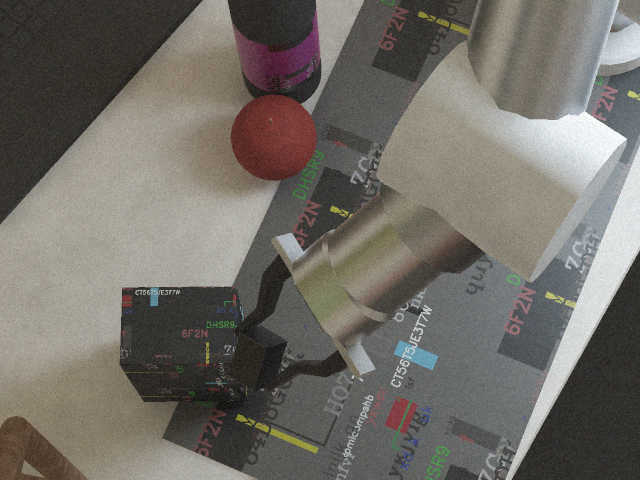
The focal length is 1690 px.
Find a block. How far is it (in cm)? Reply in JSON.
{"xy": [257, 357], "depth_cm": 120.7}
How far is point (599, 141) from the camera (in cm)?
103.7
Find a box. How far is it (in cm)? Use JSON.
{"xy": [181, 342], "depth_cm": 139.0}
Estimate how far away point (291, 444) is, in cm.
151.4
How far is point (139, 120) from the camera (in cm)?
161.3
